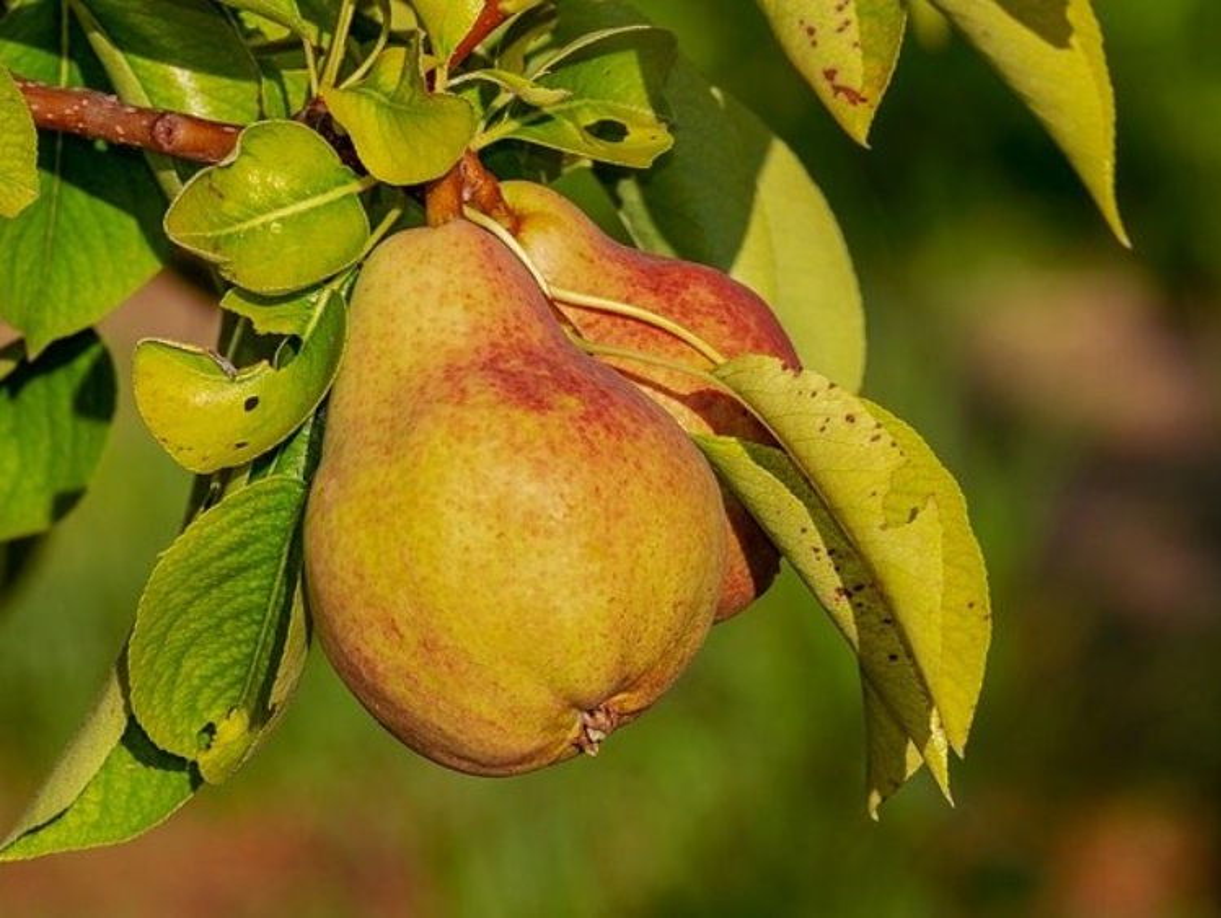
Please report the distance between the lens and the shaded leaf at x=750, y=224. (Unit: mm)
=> 717 millimetres
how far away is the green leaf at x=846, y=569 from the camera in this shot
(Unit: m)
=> 0.614 metres
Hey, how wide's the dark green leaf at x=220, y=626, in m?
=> 0.028 metres
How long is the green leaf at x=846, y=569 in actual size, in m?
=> 0.083 metres
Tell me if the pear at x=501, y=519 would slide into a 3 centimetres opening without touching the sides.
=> nope
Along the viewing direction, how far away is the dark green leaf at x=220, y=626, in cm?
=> 60.7 centimetres
